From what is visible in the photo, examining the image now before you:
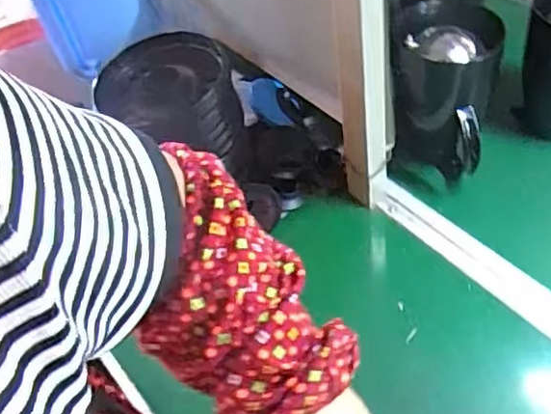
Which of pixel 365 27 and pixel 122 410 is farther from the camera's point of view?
pixel 365 27

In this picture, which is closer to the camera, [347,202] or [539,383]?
[539,383]

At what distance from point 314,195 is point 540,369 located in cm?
32.4

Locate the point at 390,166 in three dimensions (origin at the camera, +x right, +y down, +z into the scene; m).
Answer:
(0.162, -0.057, 0.804)

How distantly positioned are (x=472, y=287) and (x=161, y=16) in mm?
496

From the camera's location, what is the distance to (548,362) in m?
0.561

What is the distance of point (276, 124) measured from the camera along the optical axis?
31.45 inches

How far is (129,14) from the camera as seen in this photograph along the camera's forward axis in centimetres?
75.2

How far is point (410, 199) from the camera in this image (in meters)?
0.716

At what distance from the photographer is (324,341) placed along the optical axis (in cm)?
39.7

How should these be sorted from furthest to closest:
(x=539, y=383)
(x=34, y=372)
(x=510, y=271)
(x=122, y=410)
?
(x=510, y=271) → (x=539, y=383) → (x=122, y=410) → (x=34, y=372)

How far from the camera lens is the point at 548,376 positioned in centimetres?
55.0

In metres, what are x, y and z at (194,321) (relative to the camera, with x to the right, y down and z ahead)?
(-0.046, 0.069, 0.388)

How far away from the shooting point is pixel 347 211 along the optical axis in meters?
0.721

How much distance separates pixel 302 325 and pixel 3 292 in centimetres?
21.3

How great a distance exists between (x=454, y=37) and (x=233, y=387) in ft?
1.582

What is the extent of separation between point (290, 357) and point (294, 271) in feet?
0.187

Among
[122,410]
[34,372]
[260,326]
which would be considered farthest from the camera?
[122,410]

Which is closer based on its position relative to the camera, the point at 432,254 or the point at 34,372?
the point at 34,372

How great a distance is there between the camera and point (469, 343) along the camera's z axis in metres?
0.589

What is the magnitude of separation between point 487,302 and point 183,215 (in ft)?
1.251

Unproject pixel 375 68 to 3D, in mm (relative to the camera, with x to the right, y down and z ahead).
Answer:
(105, -144, 595)

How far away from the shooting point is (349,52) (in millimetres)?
631
